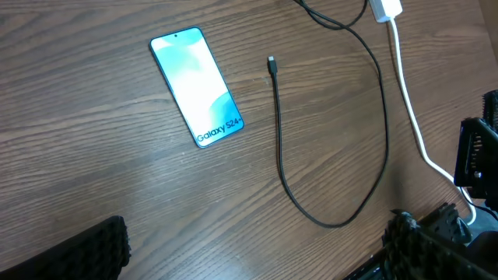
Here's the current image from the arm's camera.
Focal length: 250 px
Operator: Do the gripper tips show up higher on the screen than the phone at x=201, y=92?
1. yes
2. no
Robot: 2
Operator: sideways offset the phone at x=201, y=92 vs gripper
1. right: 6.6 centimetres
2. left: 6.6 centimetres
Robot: 2
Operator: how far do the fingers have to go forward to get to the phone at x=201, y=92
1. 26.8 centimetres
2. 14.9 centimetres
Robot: 1
